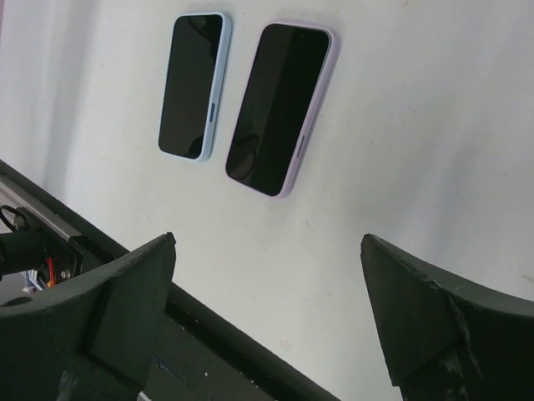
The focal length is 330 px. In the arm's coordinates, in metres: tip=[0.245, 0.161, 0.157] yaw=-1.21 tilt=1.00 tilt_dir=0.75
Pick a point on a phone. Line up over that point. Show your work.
Phone: at (201, 35)
Going straight down, the gripper lands at: (357, 223)
Gap right in the image ≈ -0.152 m
Gap up in the image ≈ 0.189 m
Image right, in the arm's axes = (cos(yaw), sin(yaw)) = (cos(-1.21), sin(-1.21)) = (0.353, -0.936)
Image up, in the arm's axes = (-sin(yaw), cos(yaw)) = (0.936, 0.353)
Move = gap right × image right + gap up × image up = -0.152 × (0.353, -0.936) + 0.189 × (0.936, 0.353) = (0.123, 0.209) m
Target = tip + move = (0.245, 0.161) + (0.123, 0.209) = (0.368, 0.370) m
Distance to move = √(0.123² + 0.209²) = 0.243 m
Lined up already (within 0.02 m)? 0.243 ≥ 0.02, so no
